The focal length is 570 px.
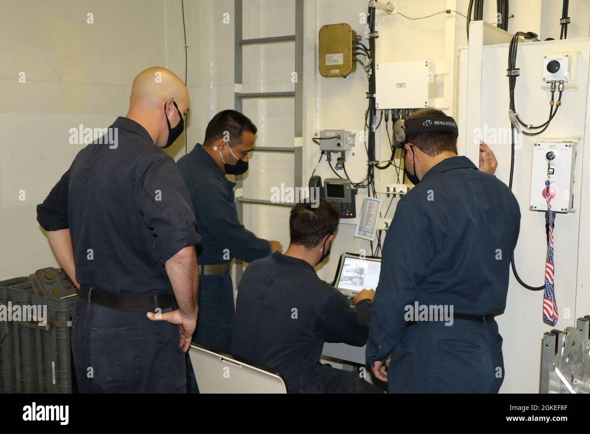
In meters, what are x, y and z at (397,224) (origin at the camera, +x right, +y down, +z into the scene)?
(0.38, 0.03, 2.11)

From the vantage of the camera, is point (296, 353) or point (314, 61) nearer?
point (296, 353)

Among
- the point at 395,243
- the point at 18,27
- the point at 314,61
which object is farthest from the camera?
the point at 314,61

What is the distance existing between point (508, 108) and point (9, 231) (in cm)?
292

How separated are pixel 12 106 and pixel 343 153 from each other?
7.09 feet

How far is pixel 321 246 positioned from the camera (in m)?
2.64

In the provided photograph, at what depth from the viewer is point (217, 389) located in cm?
226

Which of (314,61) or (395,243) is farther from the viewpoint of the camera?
(314,61)

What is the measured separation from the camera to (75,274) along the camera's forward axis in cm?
228

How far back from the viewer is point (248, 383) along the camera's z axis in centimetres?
213

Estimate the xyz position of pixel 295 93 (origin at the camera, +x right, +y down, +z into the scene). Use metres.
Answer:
(0.00, -0.89, 4.12)

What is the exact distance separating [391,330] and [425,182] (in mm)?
571

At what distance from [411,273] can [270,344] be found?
69 cm

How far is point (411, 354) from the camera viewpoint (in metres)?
2.15

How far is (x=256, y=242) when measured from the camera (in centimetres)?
326

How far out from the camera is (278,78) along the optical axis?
14.3 feet

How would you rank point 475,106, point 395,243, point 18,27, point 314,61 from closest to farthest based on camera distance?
point 395,243 → point 475,106 → point 18,27 → point 314,61

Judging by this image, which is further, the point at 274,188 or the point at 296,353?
the point at 274,188

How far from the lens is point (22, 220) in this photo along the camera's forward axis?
11.7ft

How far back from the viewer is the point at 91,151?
2.19 metres

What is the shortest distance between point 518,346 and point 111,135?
199 cm

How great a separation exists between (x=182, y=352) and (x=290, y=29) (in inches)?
112

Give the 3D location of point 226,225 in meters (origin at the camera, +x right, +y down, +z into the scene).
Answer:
(-0.38, 0.05, 3.12)
